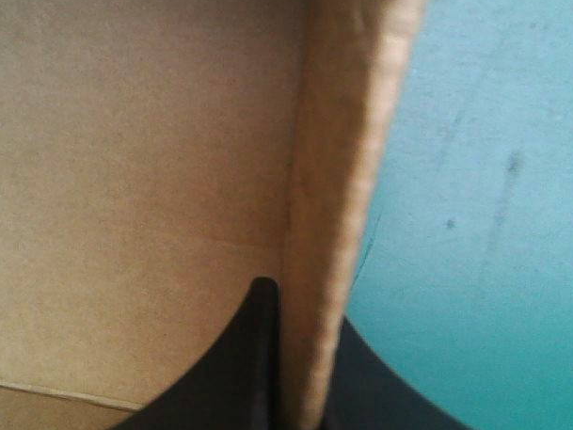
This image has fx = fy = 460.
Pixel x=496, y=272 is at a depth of 21.3cm.
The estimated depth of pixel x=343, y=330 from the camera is 9.5cm.
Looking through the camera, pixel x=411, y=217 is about 20.9cm away.
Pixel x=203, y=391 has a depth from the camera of 7.2cm.
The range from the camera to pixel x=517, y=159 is 20.2cm.
